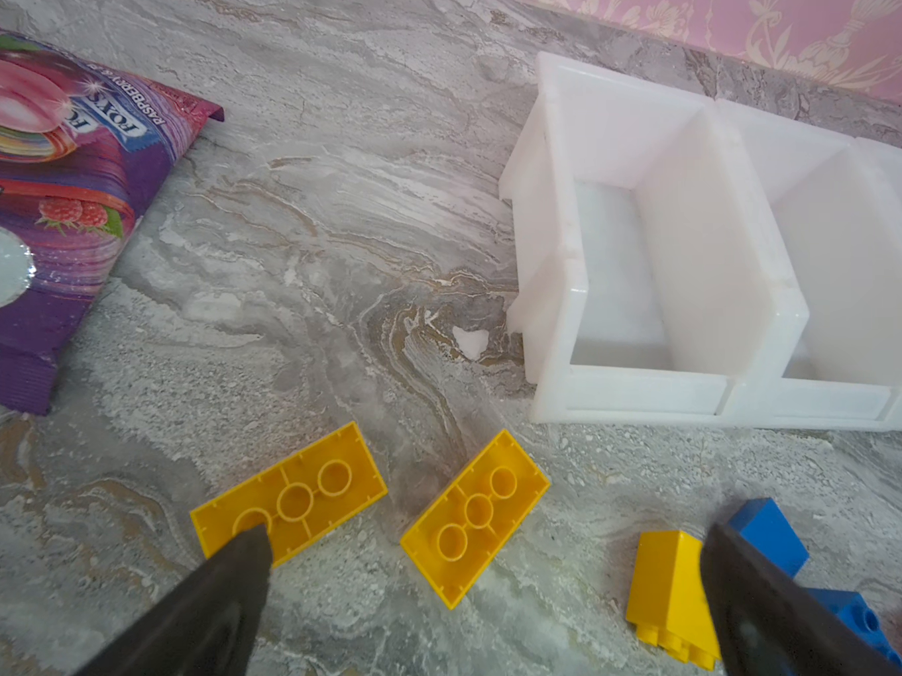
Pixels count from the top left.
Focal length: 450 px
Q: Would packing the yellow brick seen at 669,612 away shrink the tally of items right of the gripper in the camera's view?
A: Yes.
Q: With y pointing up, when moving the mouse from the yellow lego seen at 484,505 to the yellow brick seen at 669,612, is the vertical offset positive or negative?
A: Negative.
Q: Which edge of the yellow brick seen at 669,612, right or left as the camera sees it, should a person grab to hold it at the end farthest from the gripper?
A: Right.
